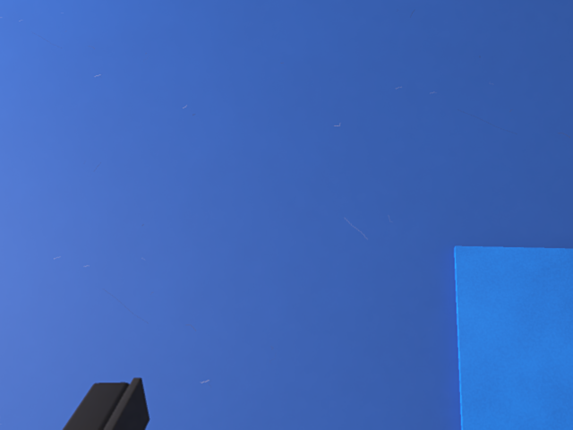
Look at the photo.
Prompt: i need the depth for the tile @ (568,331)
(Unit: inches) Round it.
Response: 7in

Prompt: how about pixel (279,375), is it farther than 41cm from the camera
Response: No

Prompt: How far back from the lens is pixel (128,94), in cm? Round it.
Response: 27cm

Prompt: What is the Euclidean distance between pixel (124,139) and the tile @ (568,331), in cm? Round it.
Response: 23cm

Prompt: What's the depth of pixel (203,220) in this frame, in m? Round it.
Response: 0.23m

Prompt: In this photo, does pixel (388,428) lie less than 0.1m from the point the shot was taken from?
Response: No

